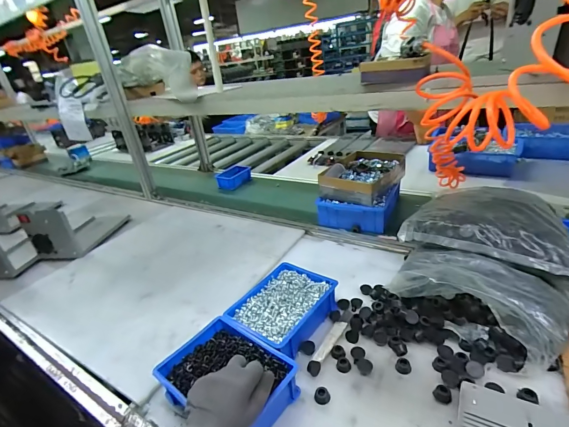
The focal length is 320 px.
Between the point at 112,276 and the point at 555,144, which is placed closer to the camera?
the point at 112,276

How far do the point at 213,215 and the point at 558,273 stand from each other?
95.3cm

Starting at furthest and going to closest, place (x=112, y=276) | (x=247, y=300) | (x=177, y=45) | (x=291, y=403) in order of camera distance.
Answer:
1. (x=177, y=45)
2. (x=112, y=276)
3. (x=247, y=300)
4. (x=291, y=403)

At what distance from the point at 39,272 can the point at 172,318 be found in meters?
0.559

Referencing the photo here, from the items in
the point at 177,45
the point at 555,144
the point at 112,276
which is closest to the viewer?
the point at 112,276

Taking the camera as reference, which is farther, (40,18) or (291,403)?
(40,18)

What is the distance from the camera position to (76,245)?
1.023 meters

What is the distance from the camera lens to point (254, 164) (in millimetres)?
1929

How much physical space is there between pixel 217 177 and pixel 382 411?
3.597ft

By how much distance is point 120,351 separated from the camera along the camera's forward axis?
0.638m

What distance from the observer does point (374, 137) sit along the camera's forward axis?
67.98 inches

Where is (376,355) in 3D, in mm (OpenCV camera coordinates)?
(161, 248, 558)

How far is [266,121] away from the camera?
242.7cm

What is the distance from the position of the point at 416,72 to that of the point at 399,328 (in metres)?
0.499

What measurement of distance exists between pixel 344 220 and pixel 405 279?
0.318 meters

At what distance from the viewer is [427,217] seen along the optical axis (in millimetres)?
677

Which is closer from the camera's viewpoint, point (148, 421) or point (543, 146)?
point (148, 421)

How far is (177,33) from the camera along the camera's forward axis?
53.53 inches

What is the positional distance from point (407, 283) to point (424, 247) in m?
0.110

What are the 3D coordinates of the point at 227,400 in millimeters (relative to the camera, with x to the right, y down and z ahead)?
(-72, 233, 399)

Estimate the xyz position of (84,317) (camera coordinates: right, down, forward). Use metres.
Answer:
(-0.453, 0.236, 0.724)

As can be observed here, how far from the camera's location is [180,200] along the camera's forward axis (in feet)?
4.537

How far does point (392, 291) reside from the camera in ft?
2.108
